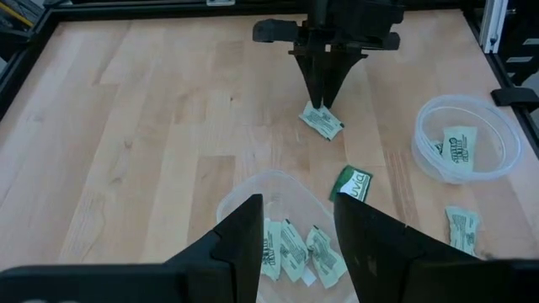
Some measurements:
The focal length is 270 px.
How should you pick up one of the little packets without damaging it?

Pinch it gently by an edge so it doesn't burst.

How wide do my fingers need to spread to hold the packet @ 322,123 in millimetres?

I'd put it at 33 millimetres.

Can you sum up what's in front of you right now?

I see a light wooden work surface with small white-and-green packets, some of them in clear plastic containers, and a black robot gripper at the far side.

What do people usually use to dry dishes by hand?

A dish towel

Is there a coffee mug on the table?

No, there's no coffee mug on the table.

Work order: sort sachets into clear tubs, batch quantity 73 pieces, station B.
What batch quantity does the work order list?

73 pieces

